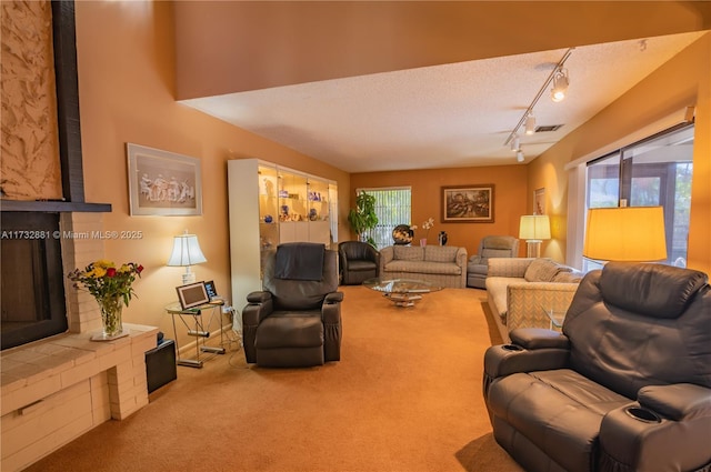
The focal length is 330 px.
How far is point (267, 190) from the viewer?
433cm

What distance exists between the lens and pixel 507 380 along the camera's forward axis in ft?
5.82

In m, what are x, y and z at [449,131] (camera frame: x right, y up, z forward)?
(1.23, 1.37, 4.31)

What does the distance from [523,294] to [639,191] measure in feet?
4.65

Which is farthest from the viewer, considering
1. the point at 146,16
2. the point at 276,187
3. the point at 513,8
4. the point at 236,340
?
the point at 276,187

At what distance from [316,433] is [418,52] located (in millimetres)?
2754

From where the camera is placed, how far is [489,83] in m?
2.79

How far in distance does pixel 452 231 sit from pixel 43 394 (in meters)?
6.99

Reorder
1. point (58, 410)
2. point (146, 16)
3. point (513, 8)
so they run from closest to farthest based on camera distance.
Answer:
point (58, 410)
point (513, 8)
point (146, 16)

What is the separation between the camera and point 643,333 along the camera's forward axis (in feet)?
5.72

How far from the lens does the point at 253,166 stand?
150 inches

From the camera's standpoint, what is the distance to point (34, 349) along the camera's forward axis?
6.85 ft

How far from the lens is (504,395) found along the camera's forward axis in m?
1.70

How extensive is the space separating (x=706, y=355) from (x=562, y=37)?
2.03 m

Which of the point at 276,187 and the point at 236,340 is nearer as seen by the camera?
the point at 236,340

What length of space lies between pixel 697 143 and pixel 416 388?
2.50m

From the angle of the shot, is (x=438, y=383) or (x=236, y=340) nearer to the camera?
(x=438, y=383)

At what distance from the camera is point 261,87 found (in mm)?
2916

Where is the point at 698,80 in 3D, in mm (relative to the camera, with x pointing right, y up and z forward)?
(2180, 989, 2090)

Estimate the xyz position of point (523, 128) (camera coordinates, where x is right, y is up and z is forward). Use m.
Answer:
(2.12, 1.36, 4.14)

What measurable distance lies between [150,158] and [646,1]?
12.6 ft

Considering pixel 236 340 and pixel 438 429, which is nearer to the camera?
pixel 438 429

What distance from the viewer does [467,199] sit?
24.1ft
